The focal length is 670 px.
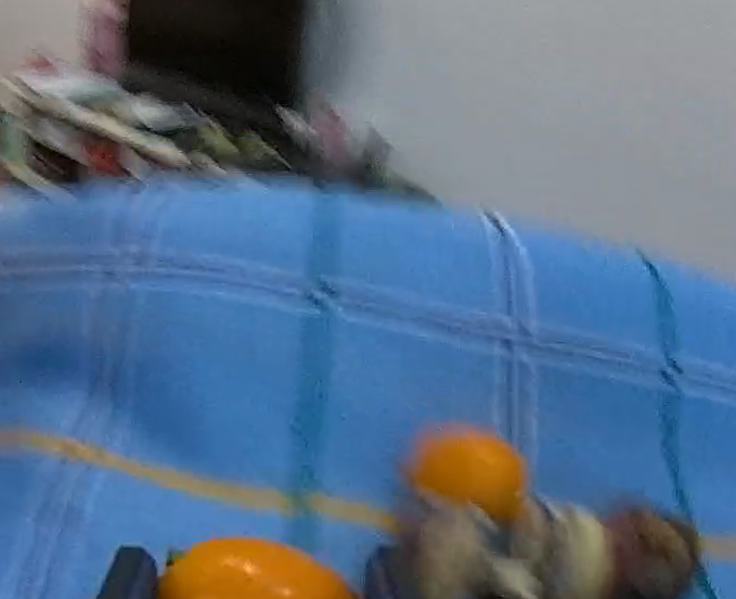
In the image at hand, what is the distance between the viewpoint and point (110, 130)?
170.2 centimetres

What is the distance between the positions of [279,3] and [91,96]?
0.715 metres

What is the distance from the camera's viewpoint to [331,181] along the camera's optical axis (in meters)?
1.432

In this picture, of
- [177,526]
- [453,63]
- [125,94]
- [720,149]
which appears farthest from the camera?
[125,94]

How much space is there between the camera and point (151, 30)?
1.834 m

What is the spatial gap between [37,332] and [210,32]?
1669 millimetres

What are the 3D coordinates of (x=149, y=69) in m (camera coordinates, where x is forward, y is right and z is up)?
(1.893, -0.645, 0.729)

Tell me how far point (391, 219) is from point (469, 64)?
1.291 m

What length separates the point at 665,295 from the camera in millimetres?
292

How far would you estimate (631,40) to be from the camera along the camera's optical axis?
1.213 meters

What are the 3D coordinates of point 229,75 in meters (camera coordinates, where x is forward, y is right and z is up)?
(1.705, -0.354, 0.615)

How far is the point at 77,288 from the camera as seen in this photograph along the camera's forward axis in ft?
0.795

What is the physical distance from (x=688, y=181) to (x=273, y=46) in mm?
1025

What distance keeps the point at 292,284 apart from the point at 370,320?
0.033 metres

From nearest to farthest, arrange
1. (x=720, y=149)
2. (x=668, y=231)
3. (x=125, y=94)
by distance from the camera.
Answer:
(x=720, y=149), (x=668, y=231), (x=125, y=94)

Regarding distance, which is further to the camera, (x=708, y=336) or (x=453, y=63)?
(x=453, y=63)

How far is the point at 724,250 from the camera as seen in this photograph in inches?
47.80

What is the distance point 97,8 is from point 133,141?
77.0cm

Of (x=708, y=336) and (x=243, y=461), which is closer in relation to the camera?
(x=243, y=461)

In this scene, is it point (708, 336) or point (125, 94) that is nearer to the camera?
point (708, 336)

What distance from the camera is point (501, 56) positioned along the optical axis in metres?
1.401

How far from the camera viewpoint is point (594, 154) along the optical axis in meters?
1.340

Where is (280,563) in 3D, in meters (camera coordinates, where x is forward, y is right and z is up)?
(0.106, -0.014, -0.045)
